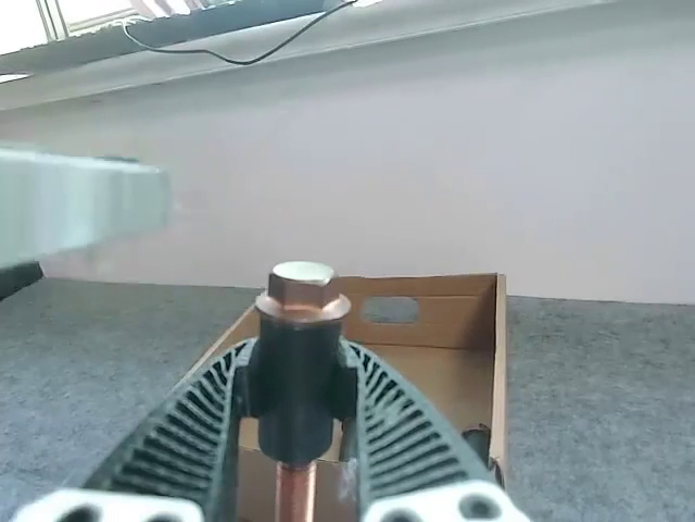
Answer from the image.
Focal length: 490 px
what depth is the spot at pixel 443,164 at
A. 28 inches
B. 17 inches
B.
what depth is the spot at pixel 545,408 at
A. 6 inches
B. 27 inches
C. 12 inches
C.
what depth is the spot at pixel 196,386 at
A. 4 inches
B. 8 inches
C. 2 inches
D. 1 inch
A.
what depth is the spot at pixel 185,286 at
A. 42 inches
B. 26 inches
B.
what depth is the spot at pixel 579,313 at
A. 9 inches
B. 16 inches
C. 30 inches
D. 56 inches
B.
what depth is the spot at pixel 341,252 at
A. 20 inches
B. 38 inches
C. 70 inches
A.
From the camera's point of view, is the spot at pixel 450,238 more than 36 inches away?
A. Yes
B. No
B.
